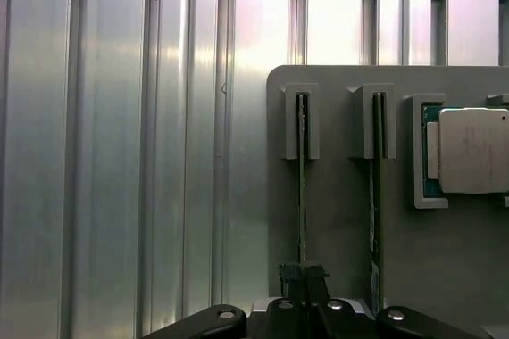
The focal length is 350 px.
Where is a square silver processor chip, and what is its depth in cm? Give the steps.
Pixel: (475, 136)
Opposite edges: (475, 108), (475, 193)
Apparent span = 193 − 108 = 85 px
Actual span ≈ 4.2 cm
Distance = focal length × actual span ÷ apparent span = 350 × 4.2 ÷ 85 = 17.3 cm
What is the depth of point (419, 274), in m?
0.185
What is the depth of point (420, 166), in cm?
17.6
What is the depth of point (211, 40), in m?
0.192
